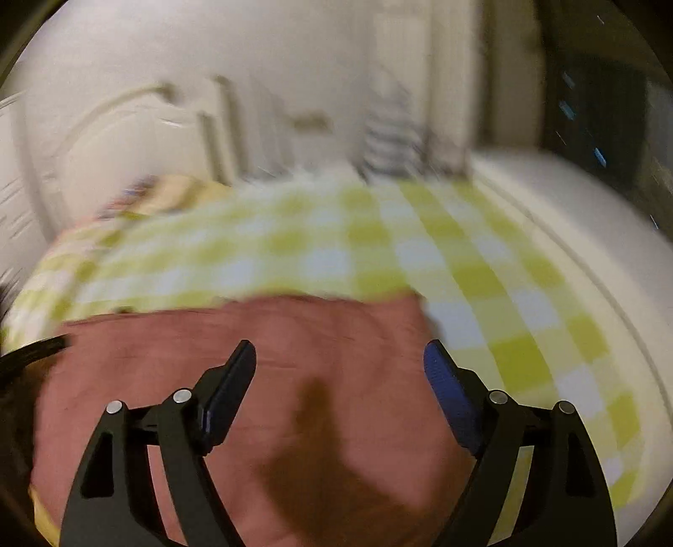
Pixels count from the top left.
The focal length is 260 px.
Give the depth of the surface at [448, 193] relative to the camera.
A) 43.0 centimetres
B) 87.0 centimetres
A
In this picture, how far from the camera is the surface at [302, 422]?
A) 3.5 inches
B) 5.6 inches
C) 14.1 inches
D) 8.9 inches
B
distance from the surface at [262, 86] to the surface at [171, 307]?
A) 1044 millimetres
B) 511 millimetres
A
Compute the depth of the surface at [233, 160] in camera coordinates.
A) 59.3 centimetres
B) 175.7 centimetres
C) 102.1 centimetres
C
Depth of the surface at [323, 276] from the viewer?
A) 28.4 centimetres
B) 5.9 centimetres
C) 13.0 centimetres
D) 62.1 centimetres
A
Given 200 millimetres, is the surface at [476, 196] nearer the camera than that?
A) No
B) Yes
A
